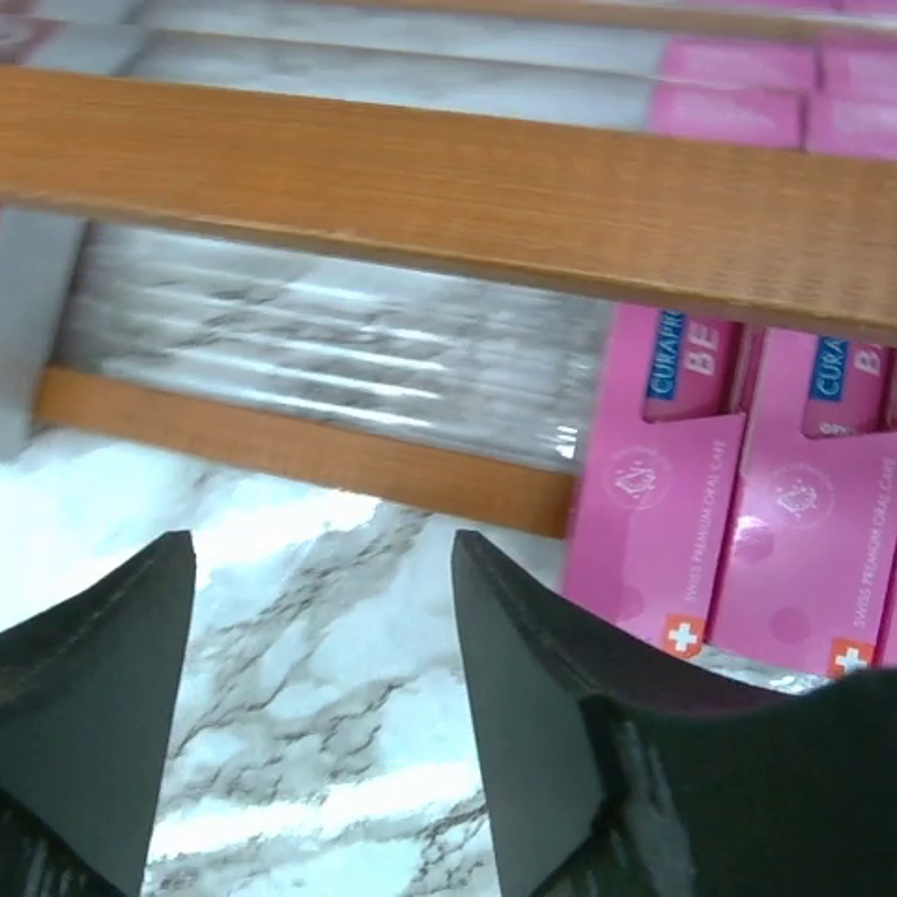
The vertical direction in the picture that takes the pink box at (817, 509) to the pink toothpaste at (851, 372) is up.
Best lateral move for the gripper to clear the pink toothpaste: left.
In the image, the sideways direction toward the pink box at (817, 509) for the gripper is right.
